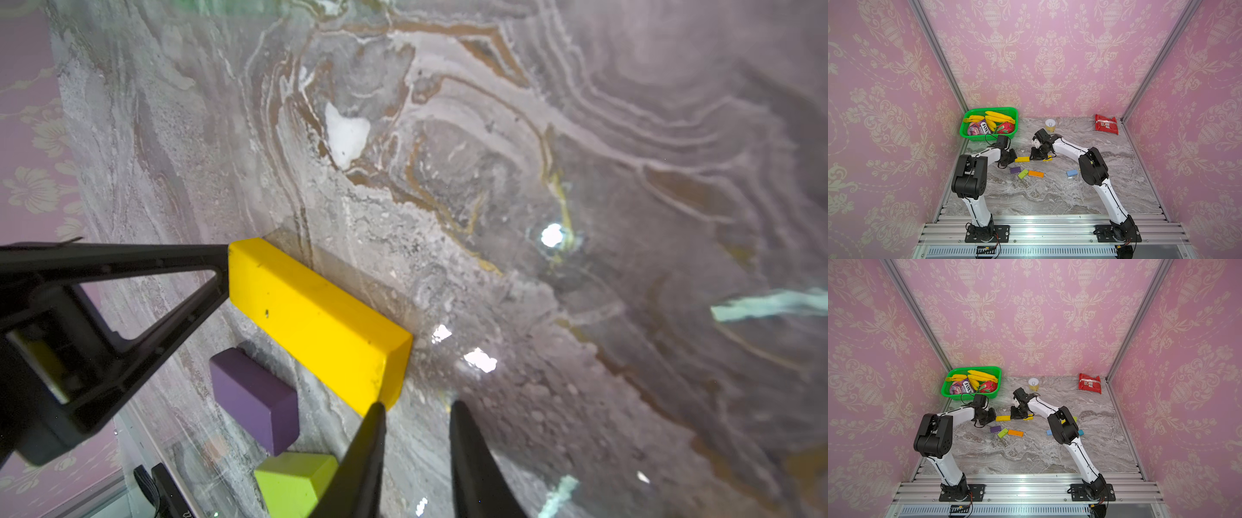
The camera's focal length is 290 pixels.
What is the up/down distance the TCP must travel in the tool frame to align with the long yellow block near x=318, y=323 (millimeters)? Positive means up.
21
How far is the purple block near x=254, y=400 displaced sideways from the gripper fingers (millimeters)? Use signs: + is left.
81
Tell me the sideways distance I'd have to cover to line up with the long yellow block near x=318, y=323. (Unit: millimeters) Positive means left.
35
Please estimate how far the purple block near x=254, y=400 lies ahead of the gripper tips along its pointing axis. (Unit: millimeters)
37
